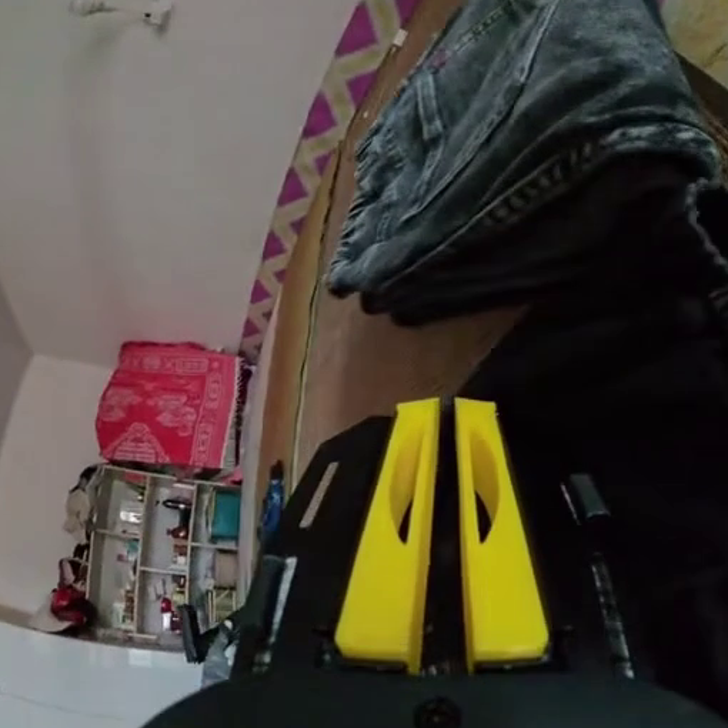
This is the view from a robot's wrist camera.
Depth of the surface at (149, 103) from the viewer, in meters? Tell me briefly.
The distance between the lens and the surface at (149, 103) is 1.833 m.
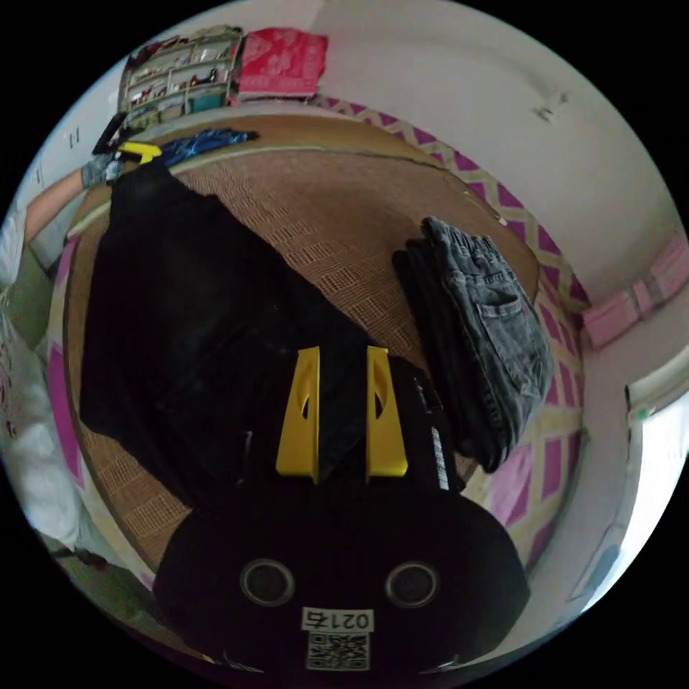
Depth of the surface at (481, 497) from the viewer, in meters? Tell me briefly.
The distance between the lens and the surface at (481, 497) is 0.297 m.
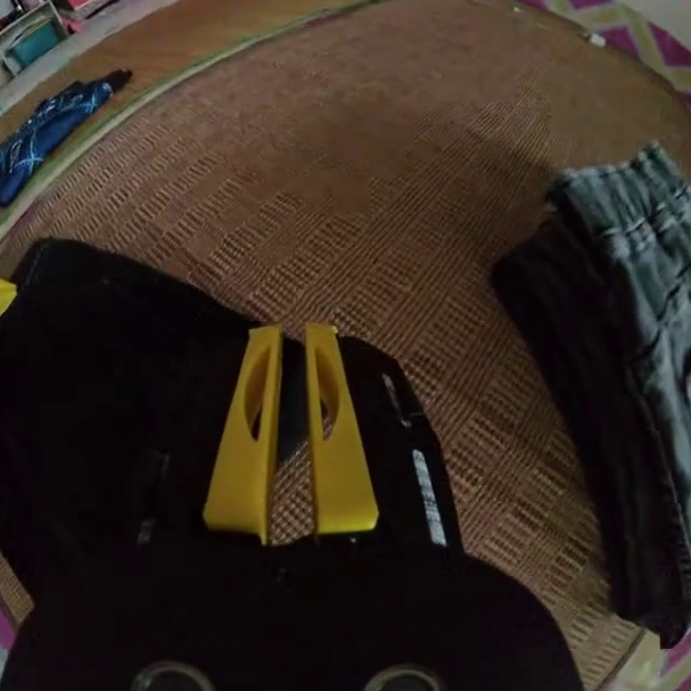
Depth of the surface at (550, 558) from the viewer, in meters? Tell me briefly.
The distance between the lens and the surface at (550, 558) is 0.239 m.
